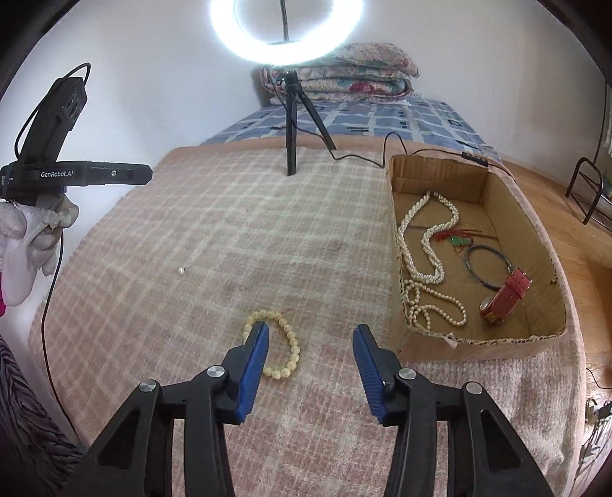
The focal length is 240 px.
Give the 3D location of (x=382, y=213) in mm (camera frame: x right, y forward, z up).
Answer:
(98, 297, 69)

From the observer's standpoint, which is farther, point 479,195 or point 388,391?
point 479,195

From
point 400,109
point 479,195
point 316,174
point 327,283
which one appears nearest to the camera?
point 327,283

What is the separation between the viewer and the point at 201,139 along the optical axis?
736 mm

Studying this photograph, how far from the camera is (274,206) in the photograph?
1.102 feet

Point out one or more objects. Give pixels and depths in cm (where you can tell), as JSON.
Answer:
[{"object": "cream beaded bracelet", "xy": [285, 344]}, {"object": "plaid blanket", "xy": [214, 237], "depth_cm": 30.7}]

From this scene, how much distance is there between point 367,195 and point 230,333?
0.26 m

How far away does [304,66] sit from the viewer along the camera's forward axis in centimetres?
80.4

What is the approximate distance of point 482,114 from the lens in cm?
97.4

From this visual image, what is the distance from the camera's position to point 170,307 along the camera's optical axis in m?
0.24

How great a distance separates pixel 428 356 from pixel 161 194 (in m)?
0.56

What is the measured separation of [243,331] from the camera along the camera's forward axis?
0.693 ft

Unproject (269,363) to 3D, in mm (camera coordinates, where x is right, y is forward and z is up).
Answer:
(-33, 190, -84)

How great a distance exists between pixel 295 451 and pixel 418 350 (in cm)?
11.9

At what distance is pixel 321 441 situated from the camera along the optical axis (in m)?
0.14

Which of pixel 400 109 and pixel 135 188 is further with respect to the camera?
pixel 400 109

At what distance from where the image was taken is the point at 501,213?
0.752ft

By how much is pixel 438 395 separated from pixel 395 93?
117.2 centimetres
